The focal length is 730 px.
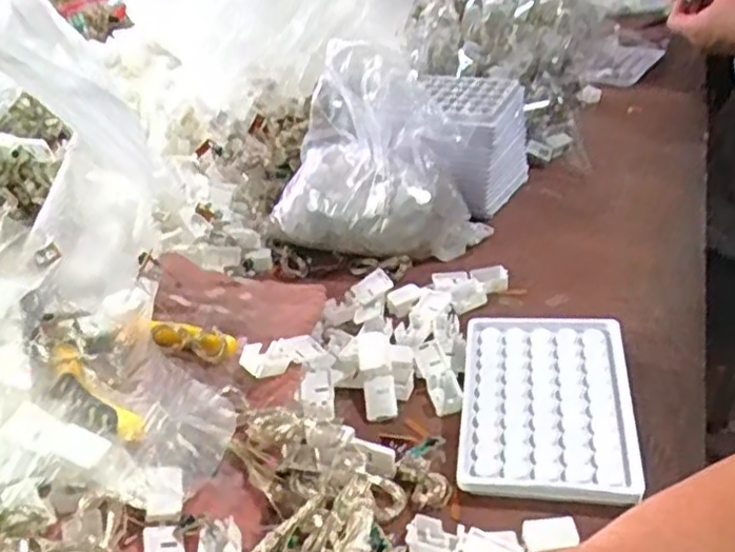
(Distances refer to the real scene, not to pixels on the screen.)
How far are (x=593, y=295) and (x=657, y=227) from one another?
0.409ft

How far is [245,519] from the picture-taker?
0.383 meters

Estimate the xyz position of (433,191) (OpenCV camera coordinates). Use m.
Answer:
(0.051, -0.066, 0.566)

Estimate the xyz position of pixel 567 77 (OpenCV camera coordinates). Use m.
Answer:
(0.200, -0.199, 0.728)

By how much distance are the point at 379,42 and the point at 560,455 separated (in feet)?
1.879

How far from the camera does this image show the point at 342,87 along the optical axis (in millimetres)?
561

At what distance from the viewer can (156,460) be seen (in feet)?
1.195

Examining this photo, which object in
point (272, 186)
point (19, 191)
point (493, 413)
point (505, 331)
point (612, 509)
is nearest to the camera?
point (612, 509)

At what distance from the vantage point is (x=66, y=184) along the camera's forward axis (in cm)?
48.7

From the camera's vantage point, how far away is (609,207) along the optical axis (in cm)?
63.8

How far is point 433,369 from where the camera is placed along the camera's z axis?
0.470 m

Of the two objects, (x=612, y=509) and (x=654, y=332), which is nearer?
(x=612, y=509)

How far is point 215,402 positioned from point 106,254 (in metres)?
0.150

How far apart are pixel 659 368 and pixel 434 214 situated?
200 mm

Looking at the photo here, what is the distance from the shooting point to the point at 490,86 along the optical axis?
625 mm

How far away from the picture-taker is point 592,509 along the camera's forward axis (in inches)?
14.84

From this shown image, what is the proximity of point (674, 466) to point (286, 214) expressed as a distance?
1.121 feet

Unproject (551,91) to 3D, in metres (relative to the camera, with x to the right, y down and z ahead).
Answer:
(0.176, -0.177, 0.696)

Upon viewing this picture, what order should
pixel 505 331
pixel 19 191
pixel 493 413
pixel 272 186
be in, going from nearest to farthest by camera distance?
pixel 493 413 < pixel 505 331 < pixel 19 191 < pixel 272 186

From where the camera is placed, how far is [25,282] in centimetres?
41.2

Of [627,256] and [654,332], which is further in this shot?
[627,256]

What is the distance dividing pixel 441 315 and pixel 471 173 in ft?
0.486

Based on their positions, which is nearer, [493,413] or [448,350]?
[493,413]
